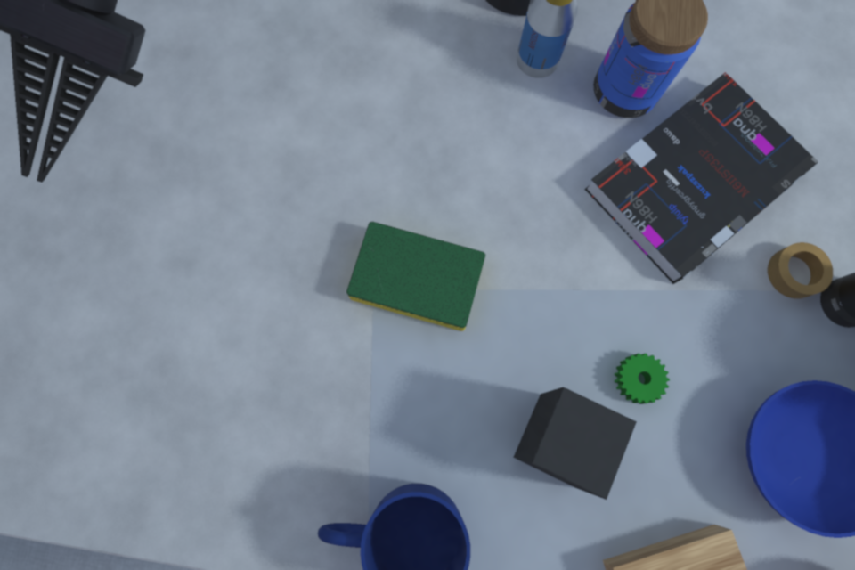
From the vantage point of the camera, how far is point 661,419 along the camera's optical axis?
53.1cm

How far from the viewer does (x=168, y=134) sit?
0.591 meters

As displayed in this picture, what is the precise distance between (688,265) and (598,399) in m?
0.144

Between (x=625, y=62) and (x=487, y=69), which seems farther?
(x=487, y=69)

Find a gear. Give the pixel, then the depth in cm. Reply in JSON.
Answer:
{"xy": [650, 375], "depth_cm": 52.4}

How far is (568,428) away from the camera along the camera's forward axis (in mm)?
439

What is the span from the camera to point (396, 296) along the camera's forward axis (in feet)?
1.735

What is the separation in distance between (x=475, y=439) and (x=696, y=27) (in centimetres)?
38.9

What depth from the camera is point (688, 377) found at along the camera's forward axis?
0.539 m

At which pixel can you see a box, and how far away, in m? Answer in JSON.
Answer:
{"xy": [575, 441], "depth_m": 0.437}

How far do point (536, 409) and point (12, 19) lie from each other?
0.457m

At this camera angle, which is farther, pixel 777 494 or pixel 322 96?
pixel 322 96

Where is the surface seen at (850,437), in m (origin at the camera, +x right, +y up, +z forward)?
(0.364, -0.131, 0.517)

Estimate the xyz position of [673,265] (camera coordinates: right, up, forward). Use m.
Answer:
(0.220, 0.017, 0.538)

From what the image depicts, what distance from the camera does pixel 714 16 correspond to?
2.058ft

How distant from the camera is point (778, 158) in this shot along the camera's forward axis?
0.564 m

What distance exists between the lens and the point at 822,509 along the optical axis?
503mm

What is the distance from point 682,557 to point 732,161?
0.352m

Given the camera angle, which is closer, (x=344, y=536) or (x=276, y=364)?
(x=344, y=536)
